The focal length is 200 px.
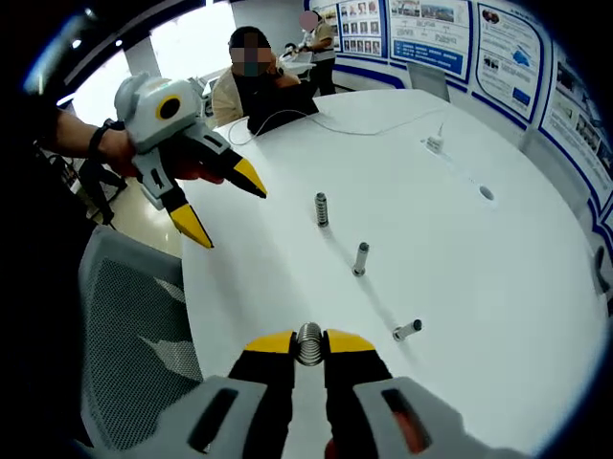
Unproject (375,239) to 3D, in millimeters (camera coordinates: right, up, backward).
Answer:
(92, -3, -272)

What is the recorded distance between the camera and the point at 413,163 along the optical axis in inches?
14.39

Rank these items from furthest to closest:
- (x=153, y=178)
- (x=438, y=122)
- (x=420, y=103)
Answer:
(x=420, y=103), (x=438, y=122), (x=153, y=178)

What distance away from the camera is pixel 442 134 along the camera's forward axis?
0.446 meters

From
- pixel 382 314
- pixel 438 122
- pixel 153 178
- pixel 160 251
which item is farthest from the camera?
pixel 438 122

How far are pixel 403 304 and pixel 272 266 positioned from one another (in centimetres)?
17.6

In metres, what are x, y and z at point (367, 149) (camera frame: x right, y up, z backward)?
(0.126, 0.193, -0.404)

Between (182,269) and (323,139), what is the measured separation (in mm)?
410

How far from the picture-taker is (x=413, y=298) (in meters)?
0.218

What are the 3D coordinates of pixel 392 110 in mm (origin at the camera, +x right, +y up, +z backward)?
(279, 432, -547)

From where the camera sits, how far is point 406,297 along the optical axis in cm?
22.0

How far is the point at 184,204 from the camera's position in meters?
0.155

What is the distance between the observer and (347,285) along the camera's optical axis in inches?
9.43

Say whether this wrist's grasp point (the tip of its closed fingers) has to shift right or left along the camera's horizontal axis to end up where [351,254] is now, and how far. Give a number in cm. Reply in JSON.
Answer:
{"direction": "right", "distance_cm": 5.0}

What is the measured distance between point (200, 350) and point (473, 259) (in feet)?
1.335

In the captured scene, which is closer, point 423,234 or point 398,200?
point 423,234

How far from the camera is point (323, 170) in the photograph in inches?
14.62

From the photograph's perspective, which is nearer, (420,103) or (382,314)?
(382,314)

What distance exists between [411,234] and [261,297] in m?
0.226

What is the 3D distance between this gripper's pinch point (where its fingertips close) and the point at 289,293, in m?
0.120

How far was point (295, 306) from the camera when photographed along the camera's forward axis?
23.1cm

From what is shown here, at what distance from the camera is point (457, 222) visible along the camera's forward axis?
273mm

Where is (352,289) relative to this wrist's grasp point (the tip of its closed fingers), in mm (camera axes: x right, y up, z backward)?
(48, -2, -110)

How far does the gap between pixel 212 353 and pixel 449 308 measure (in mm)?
306

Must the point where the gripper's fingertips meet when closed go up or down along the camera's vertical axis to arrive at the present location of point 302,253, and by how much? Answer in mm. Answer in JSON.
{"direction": "up", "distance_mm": 39}

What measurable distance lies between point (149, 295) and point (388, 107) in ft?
2.713

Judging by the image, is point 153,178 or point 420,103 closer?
point 153,178
